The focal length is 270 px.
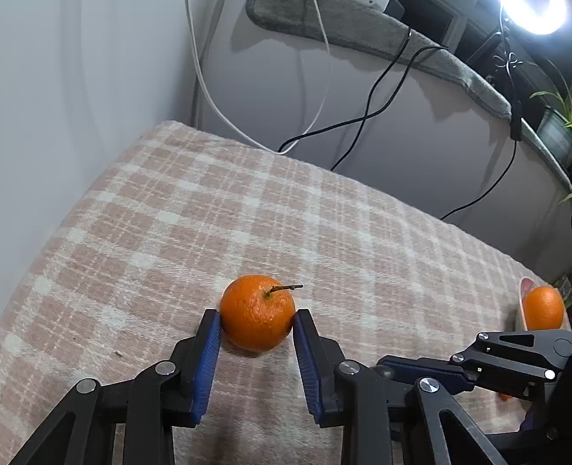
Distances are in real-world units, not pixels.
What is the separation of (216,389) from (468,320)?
22.4 centimetres

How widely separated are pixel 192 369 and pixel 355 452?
2.14 inches

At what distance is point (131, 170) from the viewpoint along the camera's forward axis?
183mm

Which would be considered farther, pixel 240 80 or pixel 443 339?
pixel 240 80

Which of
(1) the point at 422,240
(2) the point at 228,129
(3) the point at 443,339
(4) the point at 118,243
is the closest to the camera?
(4) the point at 118,243

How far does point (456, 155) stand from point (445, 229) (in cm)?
19.0

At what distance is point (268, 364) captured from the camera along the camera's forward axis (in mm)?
125

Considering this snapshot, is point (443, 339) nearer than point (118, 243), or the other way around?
point (118, 243)

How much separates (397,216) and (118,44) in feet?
0.944

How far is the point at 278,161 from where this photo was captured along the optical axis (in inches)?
9.87

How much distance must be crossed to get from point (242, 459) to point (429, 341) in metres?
0.152

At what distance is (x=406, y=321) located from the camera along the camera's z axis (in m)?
0.174

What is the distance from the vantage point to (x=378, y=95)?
34.1cm

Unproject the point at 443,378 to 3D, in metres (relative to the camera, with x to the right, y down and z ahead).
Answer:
(0.086, 0.075, 0.110)

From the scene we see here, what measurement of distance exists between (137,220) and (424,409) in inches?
7.03

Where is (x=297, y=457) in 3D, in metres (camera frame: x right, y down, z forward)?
(0.009, 0.105, 0.094)

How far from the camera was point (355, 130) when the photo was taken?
0.386m

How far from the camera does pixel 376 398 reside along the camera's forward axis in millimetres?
63

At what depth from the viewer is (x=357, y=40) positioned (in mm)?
280

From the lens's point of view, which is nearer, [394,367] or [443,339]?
[394,367]

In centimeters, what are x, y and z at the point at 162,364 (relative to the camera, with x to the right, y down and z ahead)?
(-4.0, 4.3, 7.4)

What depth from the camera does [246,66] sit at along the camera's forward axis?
32.5 centimetres

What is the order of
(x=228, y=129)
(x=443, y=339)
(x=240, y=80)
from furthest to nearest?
(x=228, y=129) > (x=240, y=80) > (x=443, y=339)
